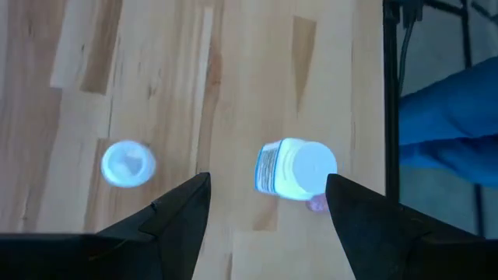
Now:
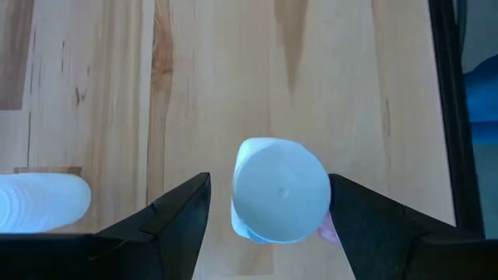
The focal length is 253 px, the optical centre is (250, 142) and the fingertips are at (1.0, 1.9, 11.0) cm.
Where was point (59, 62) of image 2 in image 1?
[137, 63]
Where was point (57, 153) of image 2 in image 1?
[132, 131]
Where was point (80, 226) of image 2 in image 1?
[145, 188]
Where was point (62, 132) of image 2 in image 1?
[136, 116]
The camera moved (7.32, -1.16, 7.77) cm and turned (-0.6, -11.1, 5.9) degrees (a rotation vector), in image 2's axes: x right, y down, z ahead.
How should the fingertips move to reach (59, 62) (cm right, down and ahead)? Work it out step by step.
Match in image 1: (137, 63)
Lens distortion: small
With the camera's turn undone = (137, 63) rotated by (0.6, 11.1, -5.9) degrees = (184, 74)
Shift in x = 184 − 59 = 125 px
Pixels from centre = 184 − 250 = -66 px
Depth = (focal length × move right − pixels from centre × move ahead) ÷ shift = (253 × 7.32 − (-66) × 7.77) ÷ 125 = (1851.96 − (-512.82)) ÷ 125 = 2364.78 ÷ 125 = 18.9 cm
Right of the camera ≈ -14.5 cm
Down from the camera ≈ -6.0 cm
Offset = (right, down, depth) − fingertips = (-14.5, -6.0, 18.9) − (1.0, 1.9, 11.0) = (-15.5, -7.9, 7.9) cm
Would the fingertips close on that exact spot? no
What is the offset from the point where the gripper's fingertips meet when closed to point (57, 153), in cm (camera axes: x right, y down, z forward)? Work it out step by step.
Match in image 1: (132, 131)
Lens distortion: small
With the camera's turn undone = (132, 131) rotated by (0.6, 11.1, -5.9) degrees = (187, 138)
Shift in x = 187 − 57 = 130 px
Pixels from centre = 187 − 250 = -63 px
Depth = (focal length × move right − pixels from centre × move ahead) ÷ shift = (253 × 7.32 − (-63) × 7.77) ÷ 130 = (1851.96 − (-489.51)) ÷ 130 = 2341.47 ÷ 130 = 18.0 cm
Right of the camera ≈ -13.9 cm
Down from the camera ≈ 0.8 cm
Offset = (right, down, depth) − fingertips = (-13.9, 0.8, 18.0) − (1.0, 1.9, 11.0) = (-14.9, -1.1, 7.0) cm
Would the fingertips close on that exact spot? no
